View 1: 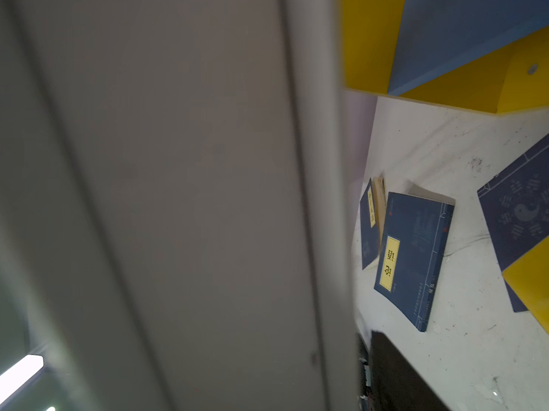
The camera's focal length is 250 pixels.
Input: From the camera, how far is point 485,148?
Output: 29.0cm
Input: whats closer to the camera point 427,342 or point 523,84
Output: point 523,84
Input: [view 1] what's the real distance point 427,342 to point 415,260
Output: 11.1cm
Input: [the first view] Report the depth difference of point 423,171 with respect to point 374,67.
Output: 16.0cm
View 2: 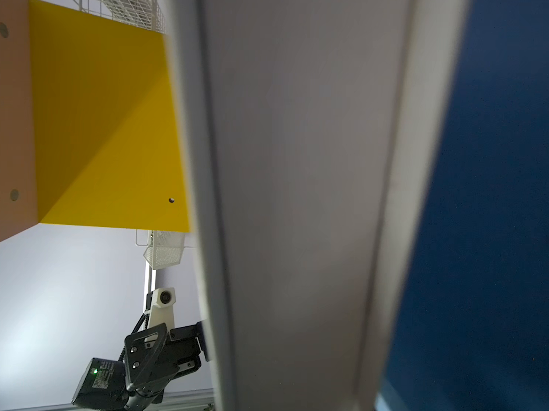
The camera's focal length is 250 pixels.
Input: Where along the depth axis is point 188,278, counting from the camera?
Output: 82.2cm
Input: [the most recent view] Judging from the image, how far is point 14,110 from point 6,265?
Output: 73.0cm
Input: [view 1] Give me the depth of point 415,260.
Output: 38.6cm
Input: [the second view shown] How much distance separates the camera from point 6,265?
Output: 72.3cm
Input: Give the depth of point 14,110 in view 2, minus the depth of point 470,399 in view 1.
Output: -3.6cm
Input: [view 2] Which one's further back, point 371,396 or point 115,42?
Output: point 115,42
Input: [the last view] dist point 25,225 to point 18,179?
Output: 4.4cm
